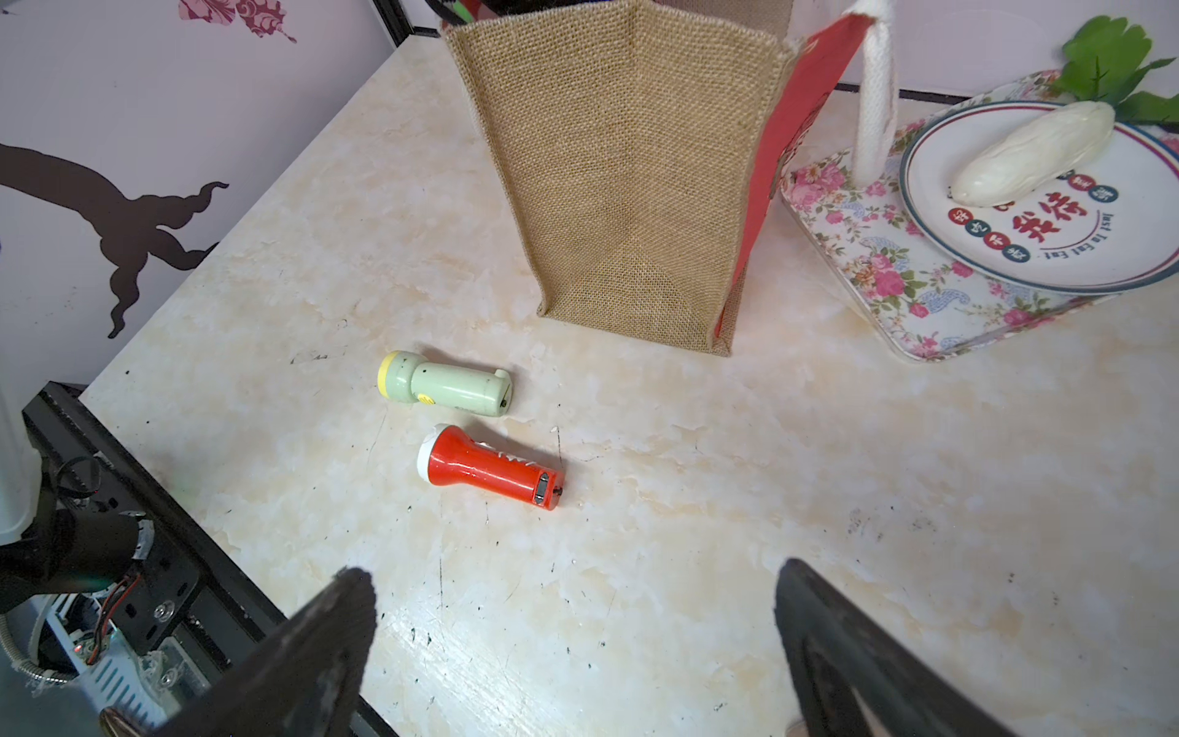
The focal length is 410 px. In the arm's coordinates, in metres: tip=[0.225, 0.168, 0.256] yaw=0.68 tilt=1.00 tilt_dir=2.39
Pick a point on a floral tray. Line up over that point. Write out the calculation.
Floral tray: at (943, 311)
Going straight down, the gripper lands at: (642, 604)
Offset right in the image ≈ 0.265 m
Offset up in the image ≈ 0.202 m
Image right, in the arm's axes = (cos(yaw), sin(yaw)) = (cos(0.68), sin(0.68)) = (0.778, 0.629)
Image up, in the arm's axes = (-sin(yaw), cos(yaw)) = (-0.629, 0.778)
Move = offset right · image right + offset up · image up = 0.265 · (0.778, 0.629) + 0.202 · (-0.629, 0.778) = (0.079, 0.324) m
Goal = tip + move = (0.225, 0.168) + (0.079, 0.324) = (0.304, 0.492) m
Distance to move = √(0.079² + 0.324²) = 0.333 m
Already lined up (within 0.02 m)? 0.333 ≥ 0.02, so no
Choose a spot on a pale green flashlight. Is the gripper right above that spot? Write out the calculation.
Pale green flashlight: at (411, 379)
Going straight down, the gripper lands at: (642, 604)
Offset right in the image ≈ -0.195 m
Offset up in the image ≈ 0.166 m
Image right, in the arm's axes = (cos(yaw), sin(yaw)) = (cos(0.68), sin(0.68)) = (0.778, 0.629)
Image up, in the arm's axes = (-sin(yaw), cos(yaw)) = (-0.629, 0.778)
Move = offset right · image right + offset up · image up = -0.195 · (0.778, 0.629) + 0.166 · (-0.629, 0.778) = (-0.256, 0.006) m
Goal = tip + move = (0.225, 0.168) + (-0.256, 0.006) = (-0.031, 0.174) m
Distance to move = √((-0.256)² + 0.006²) = 0.256 m
Lined up (within 0.02 m)? 0.256 ≥ 0.02, so no
